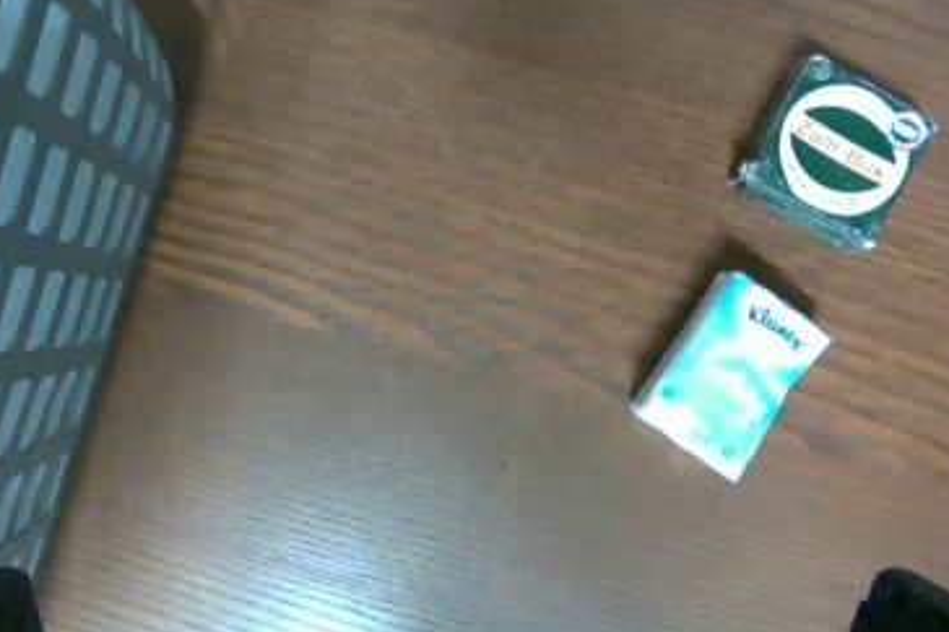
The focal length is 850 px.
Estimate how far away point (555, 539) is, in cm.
37.8
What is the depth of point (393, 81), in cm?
38.8
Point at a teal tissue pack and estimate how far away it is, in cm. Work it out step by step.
Position in the image: (750, 344)
Edges: (682, 445), (782, 299)
Apparent size = √((782 − 682)² + (445 − 299)²) = 177 px
Real size ≈ 7.4 cm
Distance from the camera = focal length × real size / apparent size = 850 × 7.4 / 177 = 35.5 cm
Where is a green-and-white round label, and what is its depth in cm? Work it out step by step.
Position in the image: (846, 136)
Edges: (784, 119), (903, 179)
Apparent size = √((903 − 784)² + (179 − 119)²) = 133 px
Real size ≈ 5.6 cm
Distance from the camera = focal length × real size / apparent size = 850 × 5.6 / 133 = 35.8 cm
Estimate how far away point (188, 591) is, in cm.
38.0
